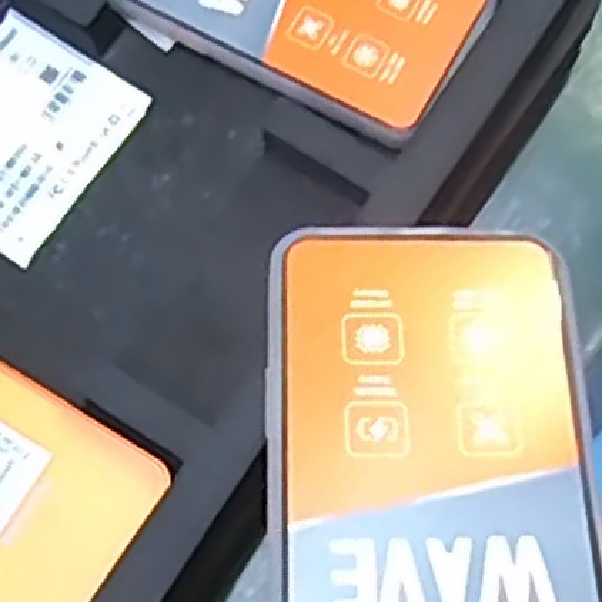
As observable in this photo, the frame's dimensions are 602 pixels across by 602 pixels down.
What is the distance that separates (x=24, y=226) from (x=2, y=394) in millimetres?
69

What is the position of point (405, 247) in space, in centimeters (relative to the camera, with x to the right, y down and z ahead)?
(2.8, -1.4, 26.3)

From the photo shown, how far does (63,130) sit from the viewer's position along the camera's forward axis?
40.4 cm

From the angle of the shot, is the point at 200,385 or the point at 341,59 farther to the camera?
the point at 341,59

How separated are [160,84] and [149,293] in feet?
0.293

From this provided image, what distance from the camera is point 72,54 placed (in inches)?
16.24

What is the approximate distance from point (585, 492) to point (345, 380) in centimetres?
6.4

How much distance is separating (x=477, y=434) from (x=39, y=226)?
0.725 feet

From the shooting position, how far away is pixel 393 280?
257mm

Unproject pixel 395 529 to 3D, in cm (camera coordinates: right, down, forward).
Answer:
(2.2, 5.3, 22.4)

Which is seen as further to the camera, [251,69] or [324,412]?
[251,69]

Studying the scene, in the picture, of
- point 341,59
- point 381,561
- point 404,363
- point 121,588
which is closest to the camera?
point 381,561

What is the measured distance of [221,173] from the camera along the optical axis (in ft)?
1.277

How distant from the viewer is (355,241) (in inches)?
10.37

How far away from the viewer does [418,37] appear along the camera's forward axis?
38.8 centimetres

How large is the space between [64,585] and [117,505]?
0.032m

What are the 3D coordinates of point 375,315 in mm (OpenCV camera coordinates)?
(19, 4, 252)

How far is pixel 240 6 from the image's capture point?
39.8cm

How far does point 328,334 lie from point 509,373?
0.152ft

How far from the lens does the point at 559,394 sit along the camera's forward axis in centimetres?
24.2

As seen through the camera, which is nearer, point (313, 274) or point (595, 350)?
point (313, 274)

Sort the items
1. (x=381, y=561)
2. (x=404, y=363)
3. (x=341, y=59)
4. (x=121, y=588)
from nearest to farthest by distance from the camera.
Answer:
(x=381, y=561) < (x=404, y=363) < (x=121, y=588) < (x=341, y=59)

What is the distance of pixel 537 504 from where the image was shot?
22.8 centimetres
